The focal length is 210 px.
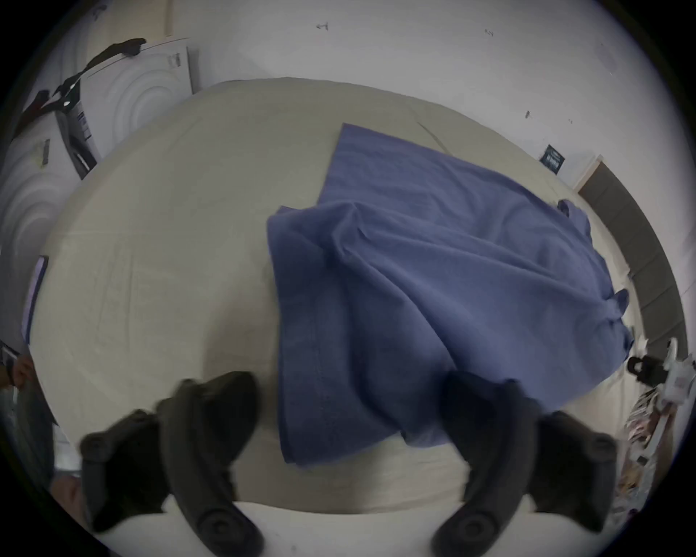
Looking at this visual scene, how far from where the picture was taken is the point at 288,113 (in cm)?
22.7

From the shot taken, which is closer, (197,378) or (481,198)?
(197,378)

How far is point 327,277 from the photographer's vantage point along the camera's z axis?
0.383 ft

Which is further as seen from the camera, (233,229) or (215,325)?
(233,229)

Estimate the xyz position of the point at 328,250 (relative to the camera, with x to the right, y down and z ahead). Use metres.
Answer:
(-0.012, -0.017, 0.122)

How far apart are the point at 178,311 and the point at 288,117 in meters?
0.27

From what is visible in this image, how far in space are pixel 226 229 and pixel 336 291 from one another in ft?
0.30

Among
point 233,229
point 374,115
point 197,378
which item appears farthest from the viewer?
point 374,115

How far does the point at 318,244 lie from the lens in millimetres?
123

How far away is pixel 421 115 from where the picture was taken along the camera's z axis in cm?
31.1

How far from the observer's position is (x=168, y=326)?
0.09 metres

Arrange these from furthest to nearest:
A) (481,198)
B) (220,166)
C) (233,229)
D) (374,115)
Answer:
(374,115), (481,198), (220,166), (233,229)

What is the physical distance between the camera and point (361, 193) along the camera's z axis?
155 mm

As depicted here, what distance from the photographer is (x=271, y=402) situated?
0.286ft

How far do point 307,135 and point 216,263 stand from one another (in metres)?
0.18

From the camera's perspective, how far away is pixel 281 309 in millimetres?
110

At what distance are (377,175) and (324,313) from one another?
0.436 ft

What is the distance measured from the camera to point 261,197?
0.467 ft

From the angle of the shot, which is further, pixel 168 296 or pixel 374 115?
pixel 374 115

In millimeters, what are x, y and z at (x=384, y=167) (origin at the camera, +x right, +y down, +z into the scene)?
(34, -106, 176)

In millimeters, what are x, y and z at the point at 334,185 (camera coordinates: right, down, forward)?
(-11, -75, 155)

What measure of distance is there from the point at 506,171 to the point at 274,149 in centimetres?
36.1

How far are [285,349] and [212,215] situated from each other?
0.378 ft
